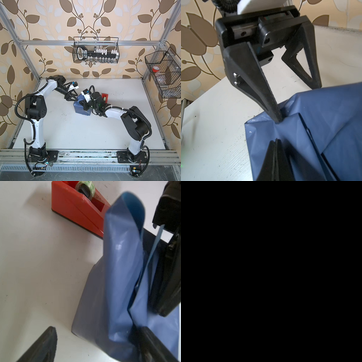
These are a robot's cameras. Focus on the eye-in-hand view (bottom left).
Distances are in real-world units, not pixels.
The Euclidean distance from the point at (123, 339) to the point at (57, 258) measures 0.19 m.
The direct distance between the red tape dispenser seen at (77, 201) and the point at (14, 181) works out to 0.16 m.
Of the point at (96, 244) and the point at (29, 237), the one nearer the lens is the point at (29, 237).
Between the point at (57, 258) and the point at (58, 334), the more distant from the lens is the point at (57, 258).
The z-distance from the camera to the red tape dispenser seen at (77, 201) is 0.22 m.
